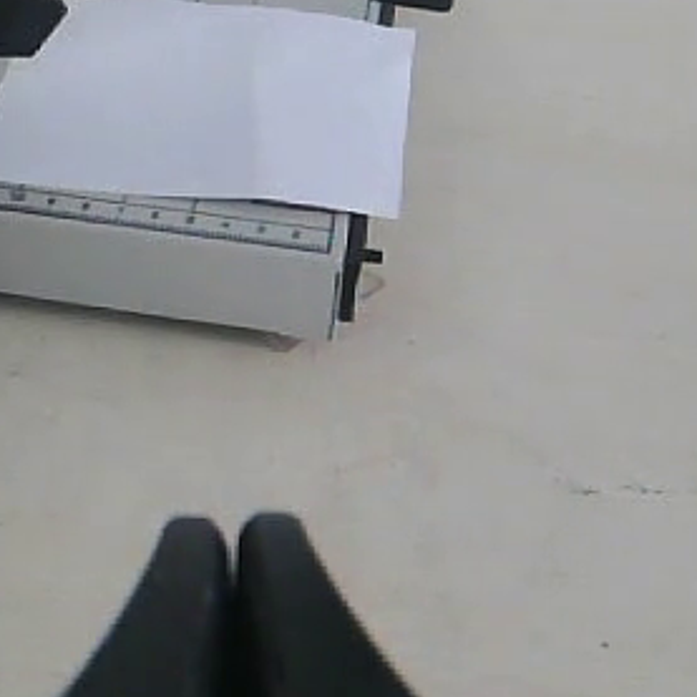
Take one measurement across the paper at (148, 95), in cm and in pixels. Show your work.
Actual size ≈ 13.0 cm
Opposite edges: (1, 83), (409, 118)
Size in pixels = √((409 − 1)² + (118 − 83)²) = 409 px
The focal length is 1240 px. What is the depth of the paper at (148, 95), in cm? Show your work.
Distance = focal length × actual size ÷ size in pixels = 1240 × 13.0 ÷ 409 = 39.4 cm
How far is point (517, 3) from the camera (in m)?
0.515
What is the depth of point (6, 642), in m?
0.293
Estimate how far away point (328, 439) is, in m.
0.341
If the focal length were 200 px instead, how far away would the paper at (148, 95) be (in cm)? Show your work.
Distance = focal length × actual size ÷ size in pixels = 200 × 13.0 ÷ 409 = 6.4 cm
